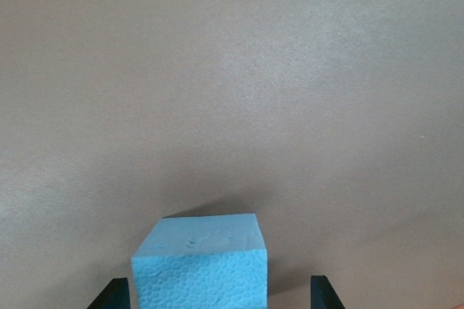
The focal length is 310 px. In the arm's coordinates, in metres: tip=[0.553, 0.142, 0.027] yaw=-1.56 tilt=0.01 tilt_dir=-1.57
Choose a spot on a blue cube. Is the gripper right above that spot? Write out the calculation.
Blue cube: pixel (201, 293)
Going straight down, the gripper lands at: (220, 282)
Offset right in the picture ≈ -0.008 m
Offset up in the picture ≈ 0.007 m (measured parallel to the ground, though from here the point appears below the landing spot)
Picture right, in the arm's axes = (cos(yaw), sin(yaw)) = (cos(-1.56), sin(-1.56)) = (0.011, -1.000)
Picture up, in the arm's axes = (-sin(yaw), cos(yaw)) = (1.000, 0.011)
Move = offset right * picture right + offset up * picture up = -0.008 * (0.011, -1.000) + 0.007 * (1.000, 0.011) = (0.007, 0.008) m
Goal = tip + move = (0.553, 0.142) + (0.007, 0.008) = (0.560, 0.150) m
Length of the move = sqrt(0.007^2 + 0.008^2) = 0.011 m
Lined up (within 0.02 m)? 0.011 < 0.02, so yes
